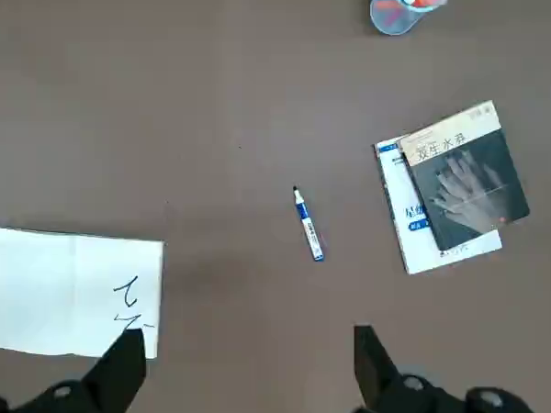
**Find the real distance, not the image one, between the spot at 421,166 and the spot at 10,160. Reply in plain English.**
Close to 69.5 centimetres.

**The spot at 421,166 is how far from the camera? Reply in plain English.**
I'd say 59.9 centimetres.

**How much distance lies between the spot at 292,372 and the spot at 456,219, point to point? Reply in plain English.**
Looks like 39.6 centimetres.

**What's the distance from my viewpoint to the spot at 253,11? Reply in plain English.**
Around 58.9 centimetres.

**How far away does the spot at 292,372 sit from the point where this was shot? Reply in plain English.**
The spot at 292,372 sits about 64.4 centimetres away.

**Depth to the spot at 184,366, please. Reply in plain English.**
63.5 centimetres or so.

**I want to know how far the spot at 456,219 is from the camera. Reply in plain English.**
Close to 61.1 centimetres.

